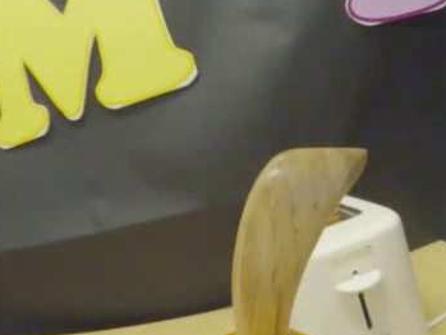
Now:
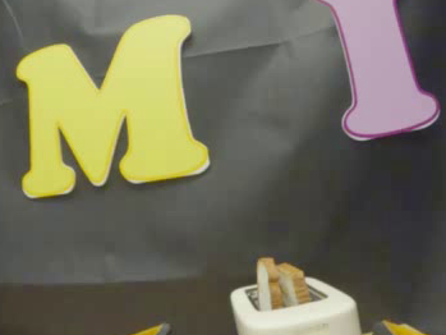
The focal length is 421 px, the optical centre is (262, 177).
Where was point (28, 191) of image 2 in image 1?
[1, 141]
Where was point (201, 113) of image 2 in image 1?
[180, 17]
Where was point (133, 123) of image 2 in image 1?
[105, 41]
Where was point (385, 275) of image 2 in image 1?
[414, 183]
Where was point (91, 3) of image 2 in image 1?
out of view
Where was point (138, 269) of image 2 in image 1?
[134, 207]
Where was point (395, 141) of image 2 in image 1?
[408, 26]
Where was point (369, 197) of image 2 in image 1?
[388, 93]
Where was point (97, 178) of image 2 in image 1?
[73, 111]
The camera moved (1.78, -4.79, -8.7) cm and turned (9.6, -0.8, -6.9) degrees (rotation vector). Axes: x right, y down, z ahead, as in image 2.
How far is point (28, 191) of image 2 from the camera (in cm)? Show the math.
In image 1: (1, 141)
Lens distortion: too large to triangulate
Depth by eye ≈ 70.2 cm
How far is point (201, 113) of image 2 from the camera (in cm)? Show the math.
In image 1: (180, 17)
Lens distortion: too large to triangulate
Depth by eye ≈ 66.4 cm
